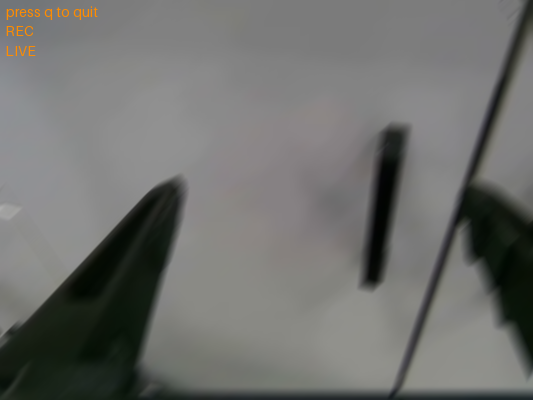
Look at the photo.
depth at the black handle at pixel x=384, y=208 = 0.180 m
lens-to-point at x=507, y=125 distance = 0.155 m
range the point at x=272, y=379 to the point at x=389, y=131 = 0.349 m
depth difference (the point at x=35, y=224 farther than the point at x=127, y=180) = 0.100 m
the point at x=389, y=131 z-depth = 0.172 m
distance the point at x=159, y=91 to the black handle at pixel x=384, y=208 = 0.144 m
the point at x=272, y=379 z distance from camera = 0.418 m
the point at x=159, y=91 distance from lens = 0.215 m
